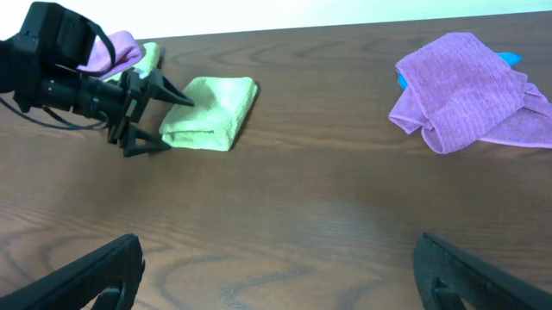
Q1. What lateral correction lines the TCP up with the cloth at 470,100? In cm, please. A rough figure will do. Don't use digits.
A1. twenty-seven centimetres right

Q2. In gripper-forward terms, how far away is the cloth at 470,100 from the tips? In cm, please. A rough figure will do. Don't use digits.
A2. thirty-one centimetres

